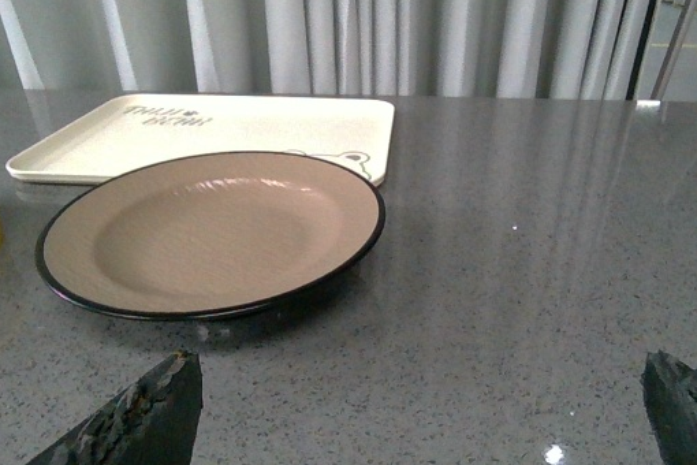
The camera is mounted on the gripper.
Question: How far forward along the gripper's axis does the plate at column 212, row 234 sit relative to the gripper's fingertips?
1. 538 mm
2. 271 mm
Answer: 2

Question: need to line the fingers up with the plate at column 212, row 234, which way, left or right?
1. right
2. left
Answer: 2

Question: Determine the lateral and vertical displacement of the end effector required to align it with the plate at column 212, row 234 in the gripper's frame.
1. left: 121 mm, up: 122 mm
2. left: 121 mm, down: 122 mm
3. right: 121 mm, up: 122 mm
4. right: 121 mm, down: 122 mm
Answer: 2

